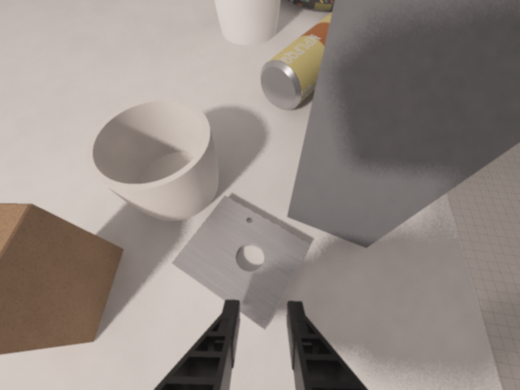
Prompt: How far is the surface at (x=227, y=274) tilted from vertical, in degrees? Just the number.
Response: 90

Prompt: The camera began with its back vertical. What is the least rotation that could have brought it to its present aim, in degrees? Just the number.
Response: 61

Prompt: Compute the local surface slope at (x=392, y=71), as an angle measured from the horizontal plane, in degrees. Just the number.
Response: 90

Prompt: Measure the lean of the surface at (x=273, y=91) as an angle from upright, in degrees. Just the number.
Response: 0

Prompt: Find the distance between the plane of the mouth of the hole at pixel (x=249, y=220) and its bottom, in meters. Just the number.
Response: 0.004

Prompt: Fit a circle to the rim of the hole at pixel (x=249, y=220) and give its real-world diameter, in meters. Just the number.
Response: 0.005

